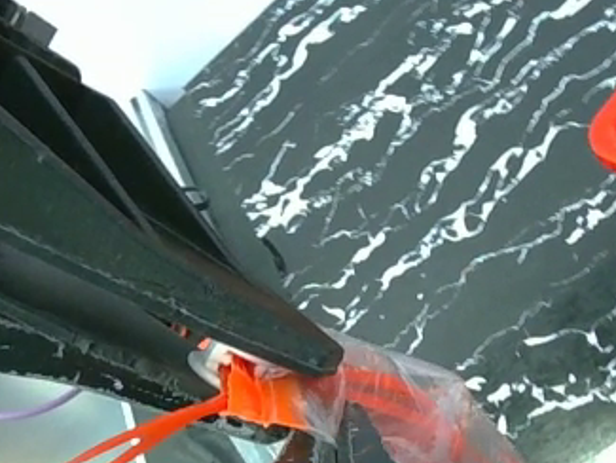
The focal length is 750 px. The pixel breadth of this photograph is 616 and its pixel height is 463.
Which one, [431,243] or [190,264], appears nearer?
[190,264]

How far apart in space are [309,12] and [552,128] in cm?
31.3

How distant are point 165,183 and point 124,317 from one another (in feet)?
0.098

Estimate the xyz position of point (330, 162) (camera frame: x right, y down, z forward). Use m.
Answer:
(0.019, -0.054, 0.607)

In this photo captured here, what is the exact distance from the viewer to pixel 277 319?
4.98 inches

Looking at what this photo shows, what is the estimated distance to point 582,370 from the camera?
15.70 inches

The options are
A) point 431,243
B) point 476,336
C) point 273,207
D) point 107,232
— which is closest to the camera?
point 107,232

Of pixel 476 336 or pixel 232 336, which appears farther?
pixel 476 336

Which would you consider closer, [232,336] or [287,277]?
[232,336]

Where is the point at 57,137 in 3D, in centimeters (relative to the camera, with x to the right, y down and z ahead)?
(-4.3, -1.6, 13.2)

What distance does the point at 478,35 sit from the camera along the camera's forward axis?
1.902ft

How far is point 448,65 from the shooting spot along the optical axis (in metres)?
0.583

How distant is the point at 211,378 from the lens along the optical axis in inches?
5.25

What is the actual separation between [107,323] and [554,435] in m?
0.322

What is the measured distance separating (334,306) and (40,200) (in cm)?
42.8

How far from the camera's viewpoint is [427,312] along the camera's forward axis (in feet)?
1.573

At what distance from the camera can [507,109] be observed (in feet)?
1.725

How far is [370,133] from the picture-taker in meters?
0.596

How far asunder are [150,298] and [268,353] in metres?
0.024

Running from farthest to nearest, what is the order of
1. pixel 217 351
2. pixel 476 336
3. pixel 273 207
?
pixel 273 207, pixel 476 336, pixel 217 351

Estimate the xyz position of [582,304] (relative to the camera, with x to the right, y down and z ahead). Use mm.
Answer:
(159, 42, 419)

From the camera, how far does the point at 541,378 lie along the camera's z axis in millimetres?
411

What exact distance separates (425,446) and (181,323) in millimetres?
60
